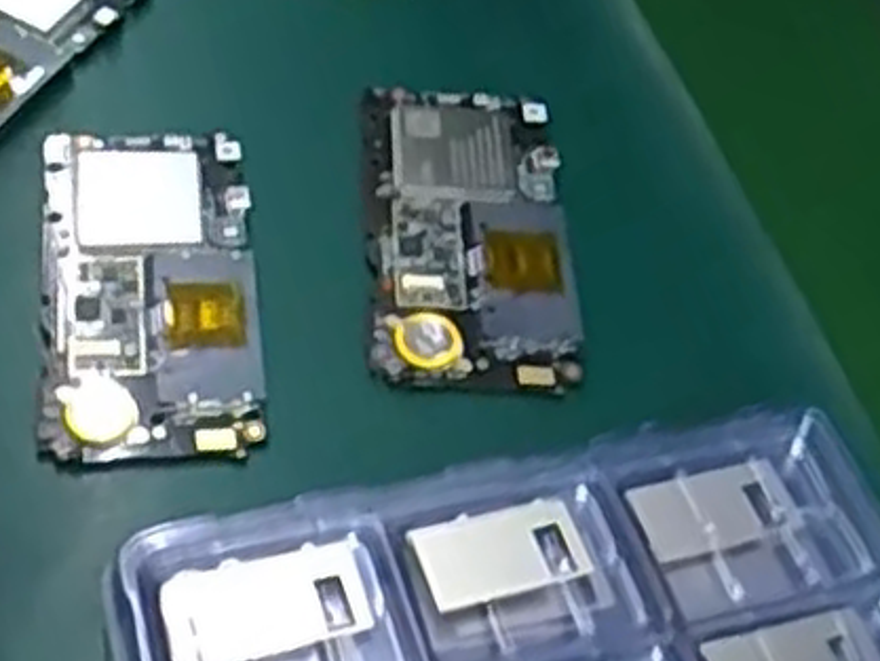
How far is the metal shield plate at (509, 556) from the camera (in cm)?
35.2
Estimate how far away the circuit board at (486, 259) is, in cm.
44.5
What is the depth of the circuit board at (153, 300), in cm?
42.1
